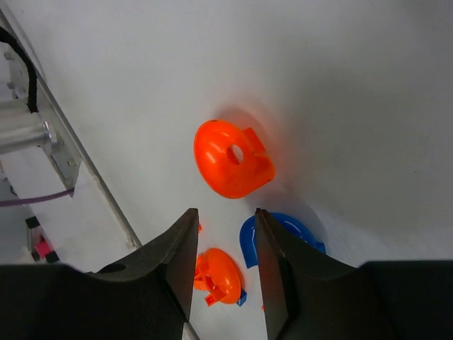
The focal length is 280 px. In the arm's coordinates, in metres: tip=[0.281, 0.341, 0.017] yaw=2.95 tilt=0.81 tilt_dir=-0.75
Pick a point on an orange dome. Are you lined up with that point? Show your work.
Orange dome: at (232, 167)
Going straight down, the gripper lands at: (262, 191)
Error right in the picture ≈ -0.014 m
Error up in the picture ≈ 0.015 m
Picture right, in the arm's axes = (cos(yaw), sin(yaw)) = (cos(2.95), sin(2.95)) = (-0.982, 0.190)
Picture up, in the arm's axes = (-sin(yaw), cos(yaw)) = (-0.190, -0.982)
Move = error right × picture right + error up × picture up = -0.014 × (-0.982, 0.190) + 0.015 × (-0.190, -0.982) = (0.011, -0.017) m
New position = tip + move = (0.281, 0.341) + (0.011, -0.017) = (0.292, 0.324) m
Length of the move = √(0.011² + (-0.017)²) = 0.02025 m
Lined up (within 0.02 m)? 0.02025 ≥ 0.02, so no
